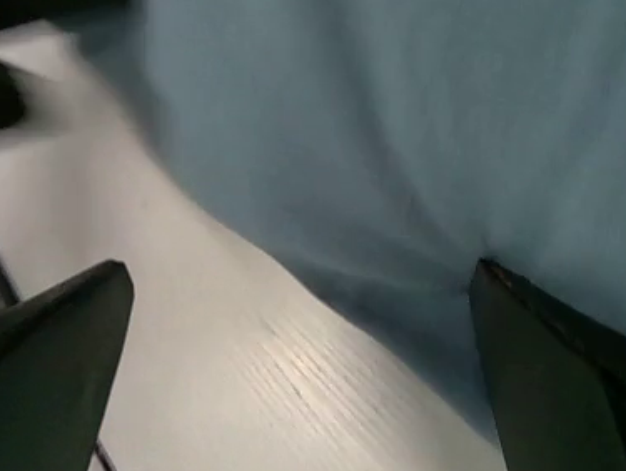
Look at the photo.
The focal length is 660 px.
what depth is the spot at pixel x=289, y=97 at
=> I'd say 7 inches.
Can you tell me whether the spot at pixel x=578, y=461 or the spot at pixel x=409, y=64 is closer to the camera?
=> The nearer one is the spot at pixel x=578, y=461.
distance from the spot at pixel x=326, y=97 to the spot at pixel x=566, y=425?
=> Around 4 inches, point to point.
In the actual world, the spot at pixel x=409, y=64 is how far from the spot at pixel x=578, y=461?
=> About 4 inches.
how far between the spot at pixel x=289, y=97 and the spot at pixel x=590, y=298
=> My estimate is 4 inches.
